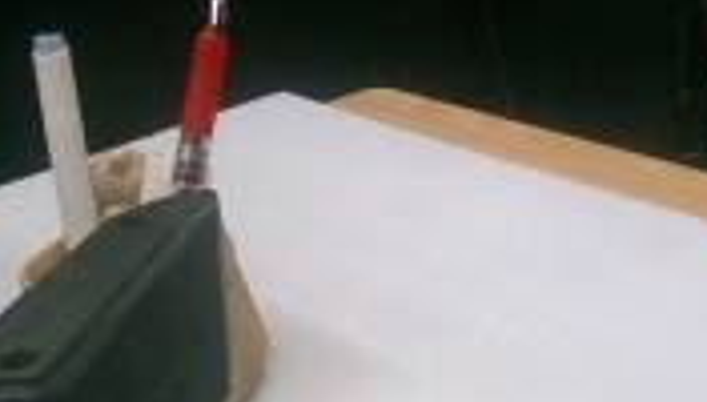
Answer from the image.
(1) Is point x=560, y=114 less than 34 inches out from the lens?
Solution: no
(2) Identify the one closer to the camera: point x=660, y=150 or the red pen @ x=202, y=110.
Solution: The red pen @ x=202, y=110 is closest.
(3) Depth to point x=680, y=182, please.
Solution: 21.7 inches or so.
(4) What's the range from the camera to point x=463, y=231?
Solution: That's 19.2 inches.
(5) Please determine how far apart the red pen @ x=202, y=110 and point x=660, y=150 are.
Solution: Around 58.8 inches, point to point.
